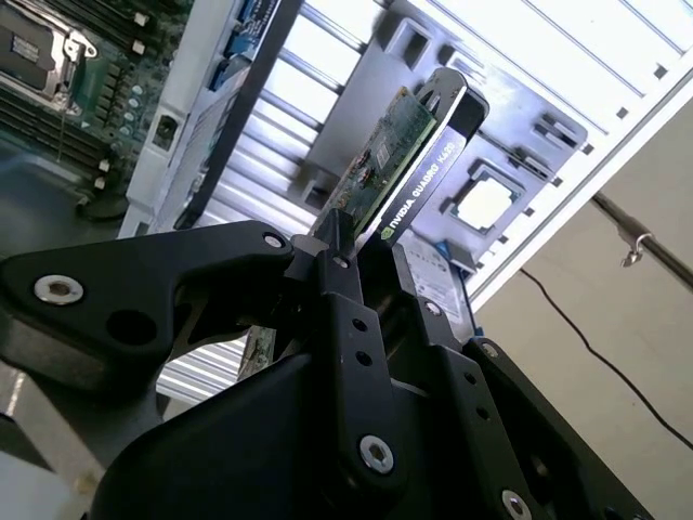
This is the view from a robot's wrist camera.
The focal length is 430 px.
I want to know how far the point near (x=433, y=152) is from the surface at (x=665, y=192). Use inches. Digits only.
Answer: 59.5
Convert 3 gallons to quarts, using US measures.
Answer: 12 quarts
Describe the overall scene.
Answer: A black robotic gripper is seen up close, with an NVIDIA Quadro K620 graphics card at its jaws. Behind it are a white ribbed surface, a grey molded tray and part of an open computer with its circuit board showing. A beige surface with a thin black cable is visible on the right.
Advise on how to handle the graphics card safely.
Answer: Hold it by its edges or shroud and avoid touching the exposed circuit board and contacts.
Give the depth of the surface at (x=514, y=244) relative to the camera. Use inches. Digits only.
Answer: 18.5
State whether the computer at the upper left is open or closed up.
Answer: Open, with its circuit board exposed
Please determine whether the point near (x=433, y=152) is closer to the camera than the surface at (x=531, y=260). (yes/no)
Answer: Yes
